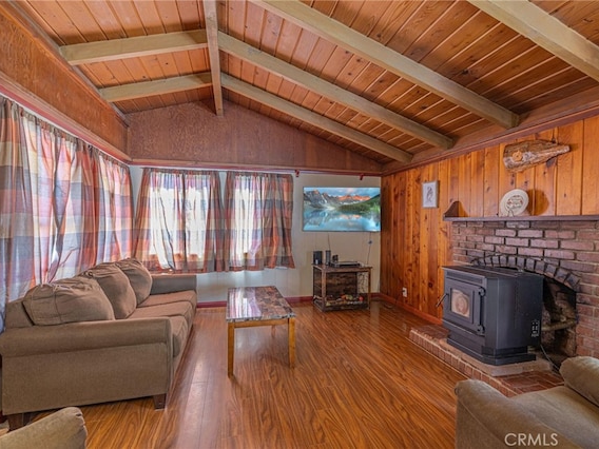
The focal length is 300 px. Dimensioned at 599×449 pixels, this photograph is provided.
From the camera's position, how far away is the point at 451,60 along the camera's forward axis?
2.27 m

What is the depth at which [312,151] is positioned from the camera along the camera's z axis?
465 centimetres

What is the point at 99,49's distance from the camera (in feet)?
8.01

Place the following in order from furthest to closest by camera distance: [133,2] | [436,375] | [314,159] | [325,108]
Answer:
[314,159] → [325,108] → [436,375] → [133,2]

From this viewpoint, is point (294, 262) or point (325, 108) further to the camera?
point (294, 262)

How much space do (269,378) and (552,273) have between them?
2.47 meters

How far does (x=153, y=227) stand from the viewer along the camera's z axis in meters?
4.15

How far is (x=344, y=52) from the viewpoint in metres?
2.50

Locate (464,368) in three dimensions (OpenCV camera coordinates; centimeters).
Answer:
(141, 123, 253)

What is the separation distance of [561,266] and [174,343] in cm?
309

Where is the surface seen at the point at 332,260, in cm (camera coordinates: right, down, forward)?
(52, 56, 460)

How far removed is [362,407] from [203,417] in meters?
1.09

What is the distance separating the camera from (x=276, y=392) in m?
2.27

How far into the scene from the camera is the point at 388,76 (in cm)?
269

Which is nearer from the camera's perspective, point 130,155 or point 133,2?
point 133,2

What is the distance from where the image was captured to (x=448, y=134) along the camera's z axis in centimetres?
343

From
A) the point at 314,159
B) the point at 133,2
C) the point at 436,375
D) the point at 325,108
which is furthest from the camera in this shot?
the point at 314,159

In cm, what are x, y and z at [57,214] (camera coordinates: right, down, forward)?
(-198, -8, 247)

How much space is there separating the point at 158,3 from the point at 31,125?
128 cm

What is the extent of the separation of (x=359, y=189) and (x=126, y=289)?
341 cm

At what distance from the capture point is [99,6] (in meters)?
2.07

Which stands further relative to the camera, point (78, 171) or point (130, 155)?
point (130, 155)

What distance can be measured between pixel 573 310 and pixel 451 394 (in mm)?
1219
